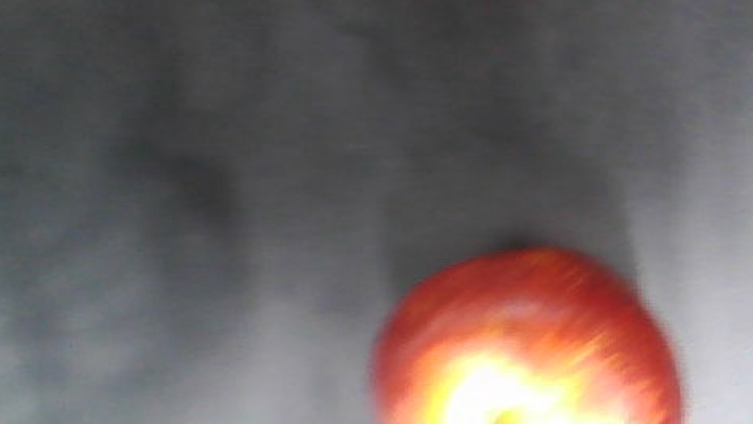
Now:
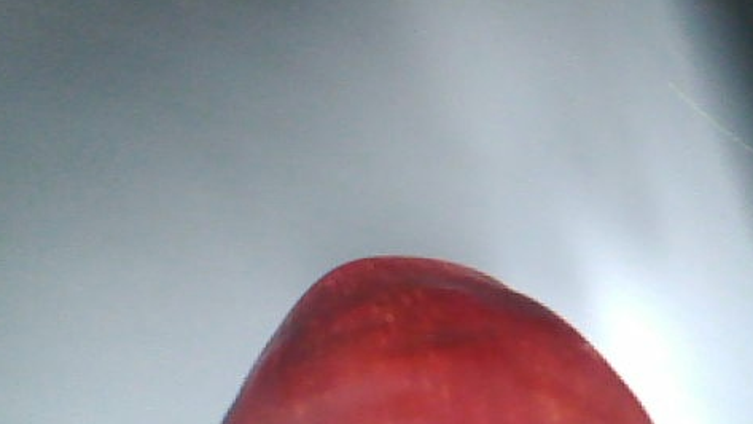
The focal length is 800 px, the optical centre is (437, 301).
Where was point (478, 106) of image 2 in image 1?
[697, 332]
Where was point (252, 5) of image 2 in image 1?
[482, 189]
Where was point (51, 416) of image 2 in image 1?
out of view
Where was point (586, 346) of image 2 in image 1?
moved
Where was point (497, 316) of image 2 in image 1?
moved
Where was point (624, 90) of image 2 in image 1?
out of view
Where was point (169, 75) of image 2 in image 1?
[384, 240]
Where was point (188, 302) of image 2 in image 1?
out of view
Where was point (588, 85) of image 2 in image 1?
out of view
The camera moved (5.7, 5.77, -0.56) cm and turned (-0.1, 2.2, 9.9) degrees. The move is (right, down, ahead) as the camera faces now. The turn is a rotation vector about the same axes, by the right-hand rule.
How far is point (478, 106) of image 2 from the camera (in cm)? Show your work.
Match in image 1: (697, 332)
Lens distortion: small
Corrected for the turn = (697, 332) rotated by (0.1, -2.2, -9.9) degrees = (665, 288)
Shift in x = 665 - 478 = 187 px
Pixels from centre = 665 - 437 = 228 px
Depth = (focal length · move right - pixels from centre · move ahead) / shift = (800 · 5.7 - 228 · (-0.56)) / 187 = (4560 - (-127.68)) / 187 = 4687.68 / 187 = 25.1 cm
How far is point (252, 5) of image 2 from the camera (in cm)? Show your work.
Match in image 1: (482, 189)
Lens distortion: small
Corrected for the turn = (482, 189) rotated by (0.1, -2.2, -9.9) degrees = (431, 184)
Shift in x = 431 - 252 = 179 px
Pixels from centre = 431 - 437 = -6 px
Depth = (focal length · move right - pixels from centre · move ahead) / shift = (800 · 5.7 - (-6) · (-0.56)) / 179 = (4560 - 3.36) / 179 = 4556.64 / 179 = 25.5 cm
